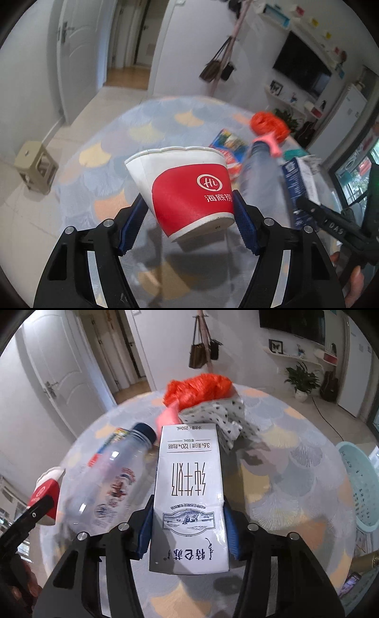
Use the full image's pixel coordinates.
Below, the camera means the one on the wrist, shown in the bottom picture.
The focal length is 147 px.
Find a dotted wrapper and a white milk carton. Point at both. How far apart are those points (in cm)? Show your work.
Dotted wrapper: at (218, 417), depth: about 13.1 cm
White milk carton: at (189, 499), depth: about 10.6 cm
Gap across the image: about 7.6 cm
Depth gap = 13.1 - 10.6 = 2.5 cm
Distance = sqrt(gap across the image^2 + depth gap^2) = sqrt(7.6^2 + 2.5^2) = 8.0 cm
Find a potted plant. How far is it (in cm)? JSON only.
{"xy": [301, 378], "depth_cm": 114.2}
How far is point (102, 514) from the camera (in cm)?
13.4
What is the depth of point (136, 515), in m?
0.09
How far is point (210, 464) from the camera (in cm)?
11.9
